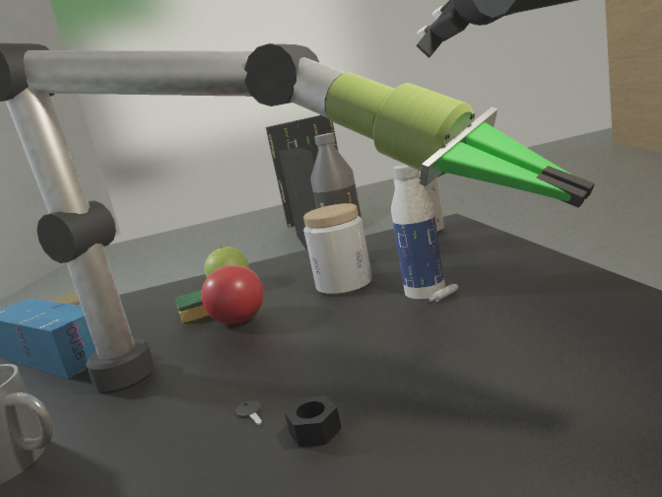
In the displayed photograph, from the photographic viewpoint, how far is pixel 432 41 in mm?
621

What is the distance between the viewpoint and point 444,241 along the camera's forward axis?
873 mm

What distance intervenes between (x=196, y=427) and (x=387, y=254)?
47.4cm

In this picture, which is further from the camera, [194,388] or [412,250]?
[412,250]

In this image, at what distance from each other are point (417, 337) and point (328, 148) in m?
0.370

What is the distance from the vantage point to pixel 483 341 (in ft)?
1.724

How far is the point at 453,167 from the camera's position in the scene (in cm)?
38.0

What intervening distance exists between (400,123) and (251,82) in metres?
0.160

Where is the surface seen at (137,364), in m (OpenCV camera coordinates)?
(-0.217, 0.130, 0.569)

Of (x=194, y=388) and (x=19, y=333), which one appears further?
(x=19, y=333)

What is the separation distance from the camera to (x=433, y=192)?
904mm

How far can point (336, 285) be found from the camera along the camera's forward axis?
712mm

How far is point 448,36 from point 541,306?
0.320 metres

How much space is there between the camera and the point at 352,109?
427mm

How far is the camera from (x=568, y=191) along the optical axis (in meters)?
0.352

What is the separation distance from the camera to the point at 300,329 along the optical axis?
0.634m

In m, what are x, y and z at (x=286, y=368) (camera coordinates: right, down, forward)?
(-0.047, 0.127, 0.546)

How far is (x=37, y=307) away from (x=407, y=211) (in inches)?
21.01

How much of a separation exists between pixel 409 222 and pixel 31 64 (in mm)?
437

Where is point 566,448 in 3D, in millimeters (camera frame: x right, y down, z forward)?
(160, 136, 364)
